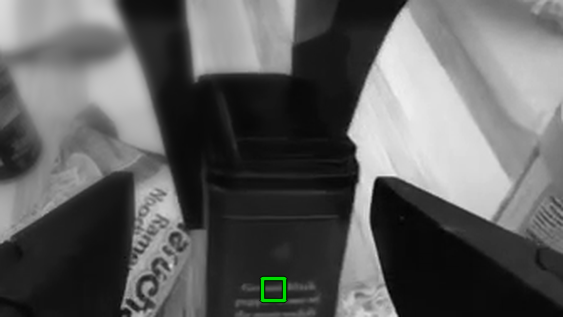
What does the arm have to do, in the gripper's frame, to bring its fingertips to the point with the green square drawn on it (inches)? Estimate: 0.1 inches to the right, 0.7 inches down and 0.2 inches back.
